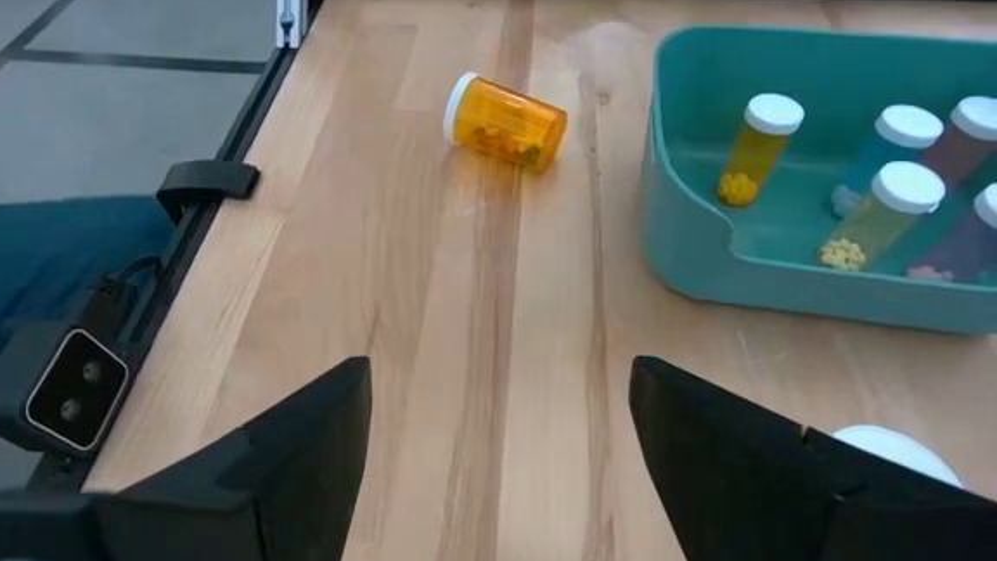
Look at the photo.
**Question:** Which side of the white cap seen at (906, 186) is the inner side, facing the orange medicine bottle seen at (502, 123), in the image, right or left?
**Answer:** left

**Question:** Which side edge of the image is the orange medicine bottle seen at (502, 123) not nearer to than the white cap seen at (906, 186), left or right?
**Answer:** right

